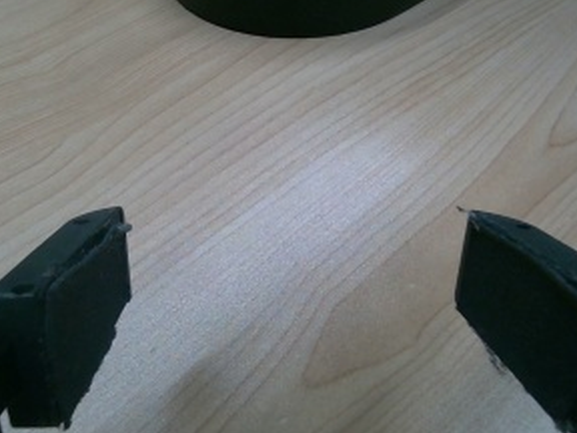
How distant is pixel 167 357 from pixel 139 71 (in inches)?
5.16

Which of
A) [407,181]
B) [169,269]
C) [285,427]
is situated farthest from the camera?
[407,181]

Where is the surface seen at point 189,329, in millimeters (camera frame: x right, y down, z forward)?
(-30, 34, 127)

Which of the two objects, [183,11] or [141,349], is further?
[183,11]

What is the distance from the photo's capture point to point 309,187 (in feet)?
0.517

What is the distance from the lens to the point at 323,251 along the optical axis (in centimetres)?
14.3

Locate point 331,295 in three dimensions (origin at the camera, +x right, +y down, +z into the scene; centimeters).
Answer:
(1.3, 2.4, 13.5)

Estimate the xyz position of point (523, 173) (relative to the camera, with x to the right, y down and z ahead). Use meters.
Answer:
(0.084, -0.016, 0.163)

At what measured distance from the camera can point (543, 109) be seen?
0.181m

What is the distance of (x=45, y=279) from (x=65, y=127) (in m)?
0.129

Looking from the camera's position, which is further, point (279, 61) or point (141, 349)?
point (279, 61)

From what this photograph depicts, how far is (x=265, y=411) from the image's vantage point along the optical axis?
116 mm

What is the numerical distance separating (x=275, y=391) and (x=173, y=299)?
0.041m

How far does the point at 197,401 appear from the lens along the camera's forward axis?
117mm

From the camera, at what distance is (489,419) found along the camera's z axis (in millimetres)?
117

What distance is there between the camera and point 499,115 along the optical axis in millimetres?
179

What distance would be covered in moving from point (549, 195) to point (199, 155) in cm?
12.5

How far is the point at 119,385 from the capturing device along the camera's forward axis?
0.387ft

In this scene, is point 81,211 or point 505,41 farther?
point 505,41

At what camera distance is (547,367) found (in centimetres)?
7.5

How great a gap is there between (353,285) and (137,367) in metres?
0.068

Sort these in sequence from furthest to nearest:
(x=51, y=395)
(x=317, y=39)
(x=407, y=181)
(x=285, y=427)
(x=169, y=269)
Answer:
(x=317, y=39) > (x=407, y=181) > (x=169, y=269) > (x=285, y=427) > (x=51, y=395)

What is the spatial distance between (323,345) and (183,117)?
4.20 inches
